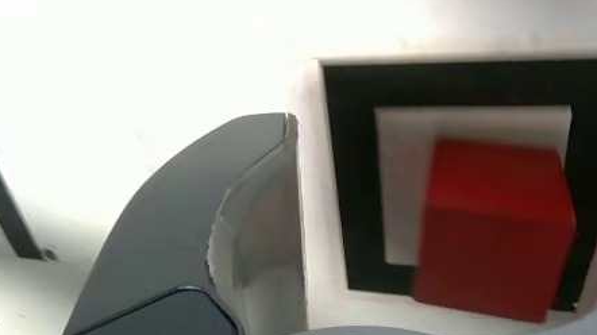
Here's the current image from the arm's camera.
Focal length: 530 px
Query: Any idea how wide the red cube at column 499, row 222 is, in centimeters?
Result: I'd estimate 4.1 cm.
